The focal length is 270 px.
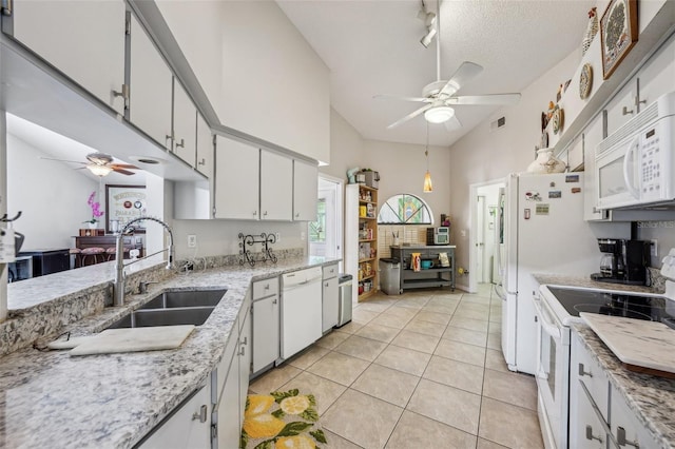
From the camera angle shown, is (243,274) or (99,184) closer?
(243,274)

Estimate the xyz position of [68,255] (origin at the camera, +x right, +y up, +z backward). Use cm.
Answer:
(-258, -30, -256)

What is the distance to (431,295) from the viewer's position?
496 centimetres

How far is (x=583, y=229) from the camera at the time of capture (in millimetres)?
2182

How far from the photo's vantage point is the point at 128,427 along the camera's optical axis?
21.1 inches

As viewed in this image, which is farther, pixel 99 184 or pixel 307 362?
pixel 99 184

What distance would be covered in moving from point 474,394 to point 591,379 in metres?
1.25

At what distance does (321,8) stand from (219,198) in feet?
6.39

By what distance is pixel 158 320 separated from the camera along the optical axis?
1445 millimetres

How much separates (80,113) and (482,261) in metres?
6.66

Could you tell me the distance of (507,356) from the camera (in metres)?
2.41

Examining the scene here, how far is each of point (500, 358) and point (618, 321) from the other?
179 centimetres

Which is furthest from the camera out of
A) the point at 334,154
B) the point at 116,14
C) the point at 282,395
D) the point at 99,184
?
the point at 334,154

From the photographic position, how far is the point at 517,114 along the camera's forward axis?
3783 millimetres

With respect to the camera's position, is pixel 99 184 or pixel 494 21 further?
pixel 99 184

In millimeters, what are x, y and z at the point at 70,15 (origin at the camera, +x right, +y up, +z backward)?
(-769, 602, -769)

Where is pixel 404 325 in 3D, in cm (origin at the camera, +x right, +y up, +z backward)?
(87, -131, -347)

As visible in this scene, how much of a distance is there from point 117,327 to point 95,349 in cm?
46

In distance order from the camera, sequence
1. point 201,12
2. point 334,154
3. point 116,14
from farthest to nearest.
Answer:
1. point 334,154
2. point 201,12
3. point 116,14

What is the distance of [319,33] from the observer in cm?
276

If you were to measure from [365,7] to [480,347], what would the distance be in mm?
3486

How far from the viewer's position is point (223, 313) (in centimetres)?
125

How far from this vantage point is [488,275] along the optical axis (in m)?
6.02
